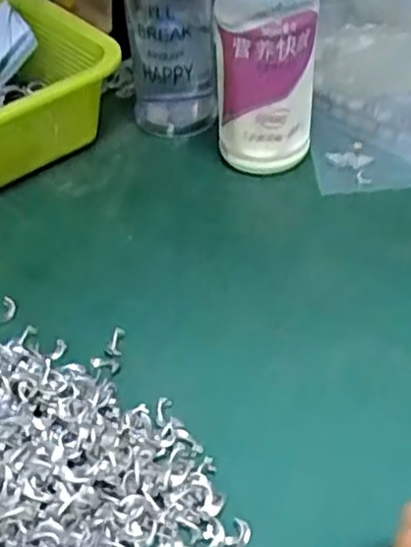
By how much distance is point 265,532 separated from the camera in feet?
1.095

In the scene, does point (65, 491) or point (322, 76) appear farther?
point (322, 76)

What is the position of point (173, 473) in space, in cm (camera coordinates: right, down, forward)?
(-1.6, 10.1, 35.4)

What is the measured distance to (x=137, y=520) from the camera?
0.332m

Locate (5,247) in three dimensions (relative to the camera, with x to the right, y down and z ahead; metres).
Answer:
(-0.134, -0.016, 0.491)

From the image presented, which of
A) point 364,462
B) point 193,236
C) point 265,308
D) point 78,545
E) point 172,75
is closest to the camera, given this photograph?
point 78,545

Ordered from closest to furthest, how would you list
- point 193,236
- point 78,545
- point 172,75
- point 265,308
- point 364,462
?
point 78,545
point 364,462
point 265,308
point 193,236
point 172,75

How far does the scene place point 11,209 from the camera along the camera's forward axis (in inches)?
20.94

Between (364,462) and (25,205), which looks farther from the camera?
(25,205)

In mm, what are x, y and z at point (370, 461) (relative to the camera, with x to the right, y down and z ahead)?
(84, 96, 363)

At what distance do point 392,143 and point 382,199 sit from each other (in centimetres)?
6.3

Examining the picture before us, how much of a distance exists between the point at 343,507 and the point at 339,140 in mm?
317

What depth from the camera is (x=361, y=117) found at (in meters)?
0.586

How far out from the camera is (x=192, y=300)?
0.455 meters

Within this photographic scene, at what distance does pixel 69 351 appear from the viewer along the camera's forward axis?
1.402ft

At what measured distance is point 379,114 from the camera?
0.573 metres

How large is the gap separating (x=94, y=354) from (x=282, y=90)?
0.219 metres

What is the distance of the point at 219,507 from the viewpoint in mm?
340

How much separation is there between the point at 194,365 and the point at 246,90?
203 millimetres

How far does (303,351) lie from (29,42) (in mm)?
323

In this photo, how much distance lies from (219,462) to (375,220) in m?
0.222

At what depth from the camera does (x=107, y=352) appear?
1.390 feet

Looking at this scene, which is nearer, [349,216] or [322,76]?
[349,216]
